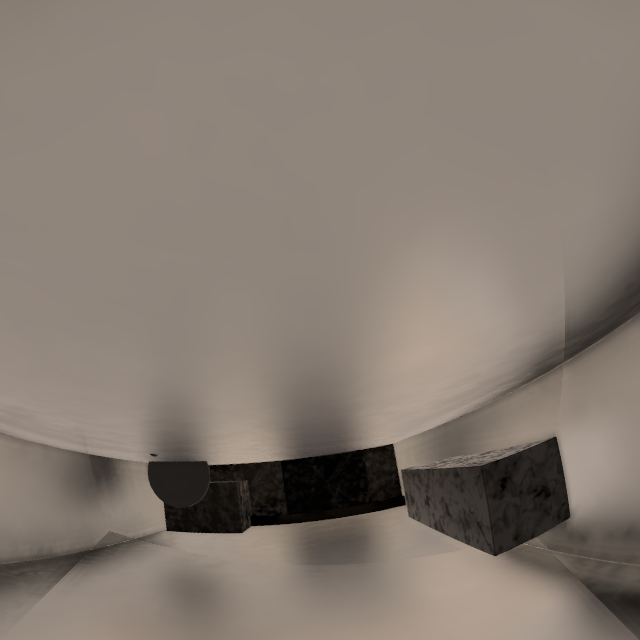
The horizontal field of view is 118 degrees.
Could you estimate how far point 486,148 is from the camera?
74mm

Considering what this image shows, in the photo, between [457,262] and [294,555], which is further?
[294,555]

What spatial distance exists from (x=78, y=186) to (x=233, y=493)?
1.714 meters

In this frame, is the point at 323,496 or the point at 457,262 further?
the point at 323,496

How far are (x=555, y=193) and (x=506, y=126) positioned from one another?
46 millimetres

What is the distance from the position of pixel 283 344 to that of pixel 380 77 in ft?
0.485

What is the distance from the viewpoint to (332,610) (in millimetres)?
441

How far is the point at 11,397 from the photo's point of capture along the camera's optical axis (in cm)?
22.7

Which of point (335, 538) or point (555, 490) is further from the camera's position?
point (335, 538)

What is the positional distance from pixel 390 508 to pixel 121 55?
1.983 meters

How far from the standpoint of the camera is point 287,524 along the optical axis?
1.531 metres

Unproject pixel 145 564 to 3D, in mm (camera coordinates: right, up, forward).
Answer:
(-586, -821, 702)

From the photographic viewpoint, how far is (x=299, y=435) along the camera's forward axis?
2.014 feet

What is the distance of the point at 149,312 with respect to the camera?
129 mm

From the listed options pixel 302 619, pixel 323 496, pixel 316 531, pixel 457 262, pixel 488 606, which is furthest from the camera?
pixel 323 496

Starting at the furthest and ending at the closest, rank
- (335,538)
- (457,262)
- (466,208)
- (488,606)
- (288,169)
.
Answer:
(335,538), (488,606), (457,262), (466,208), (288,169)

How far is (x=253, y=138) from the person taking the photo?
67mm

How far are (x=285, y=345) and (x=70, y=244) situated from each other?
0.418 feet

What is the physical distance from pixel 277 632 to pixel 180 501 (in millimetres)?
1033

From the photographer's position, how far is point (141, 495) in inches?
48.37

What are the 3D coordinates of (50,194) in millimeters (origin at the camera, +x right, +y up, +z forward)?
(-80, 37, 62)

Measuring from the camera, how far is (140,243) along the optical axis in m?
0.091

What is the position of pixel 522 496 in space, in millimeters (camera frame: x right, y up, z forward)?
(367, -320, 419)
